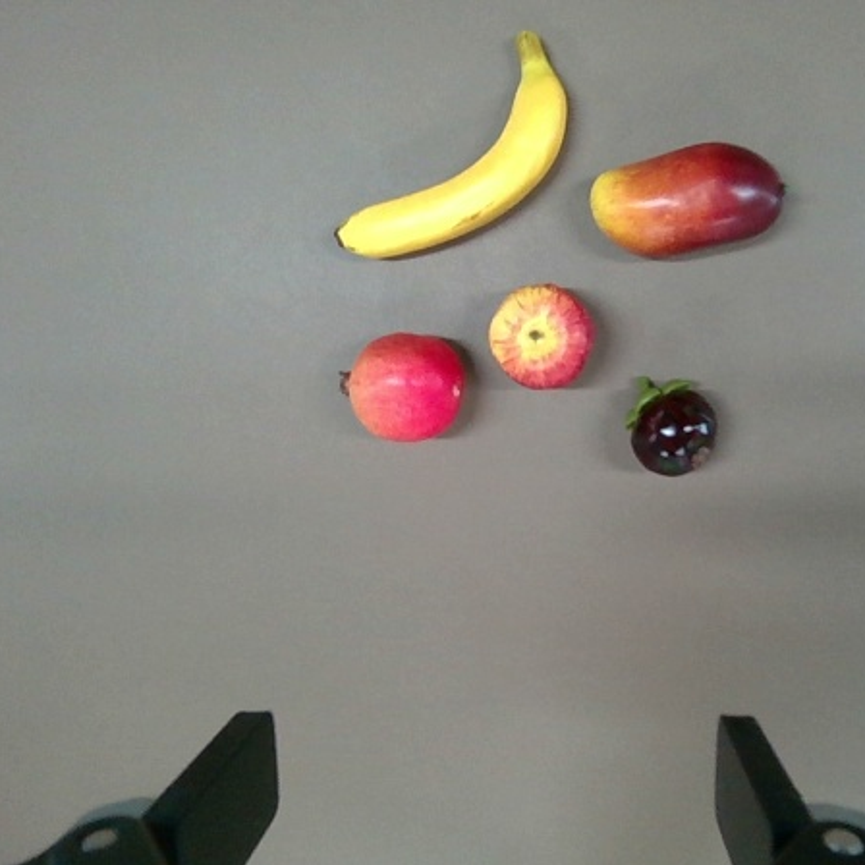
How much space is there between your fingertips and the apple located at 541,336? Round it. 35 cm
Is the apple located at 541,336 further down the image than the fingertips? no
